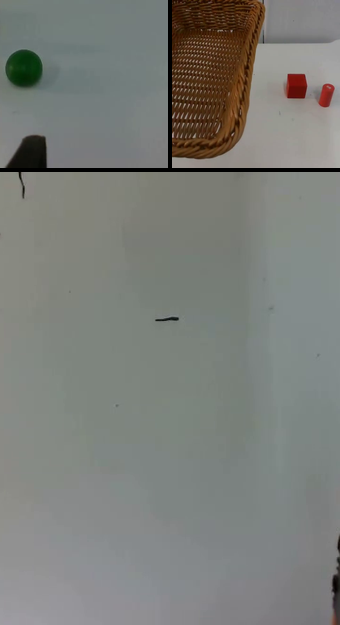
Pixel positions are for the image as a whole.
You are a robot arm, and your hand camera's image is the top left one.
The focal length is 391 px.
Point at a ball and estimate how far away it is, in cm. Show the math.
Pixel: (24, 67)
Opposite edges: (24, 49), (24, 87)
Size in the image = 87 - 49 = 38 px
Real size ≈ 4.3 cm
Distance = focal length × real size / size in the image = 391 × 4.3 / 38 = 44.2 cm
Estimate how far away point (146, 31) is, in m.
0.523
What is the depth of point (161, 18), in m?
0.539
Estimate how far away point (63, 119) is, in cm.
43.7
